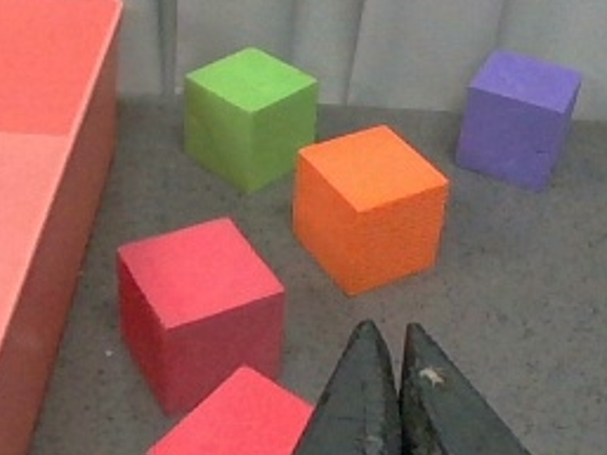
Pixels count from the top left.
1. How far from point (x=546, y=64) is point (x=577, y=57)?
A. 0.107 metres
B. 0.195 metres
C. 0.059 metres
C.
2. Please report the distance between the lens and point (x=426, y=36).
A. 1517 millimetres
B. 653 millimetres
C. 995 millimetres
B.
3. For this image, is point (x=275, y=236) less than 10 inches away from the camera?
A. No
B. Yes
A.
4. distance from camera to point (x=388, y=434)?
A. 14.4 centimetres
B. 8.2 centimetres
B.
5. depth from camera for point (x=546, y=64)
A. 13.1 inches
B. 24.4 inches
B.
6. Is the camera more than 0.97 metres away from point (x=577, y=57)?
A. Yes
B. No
B.
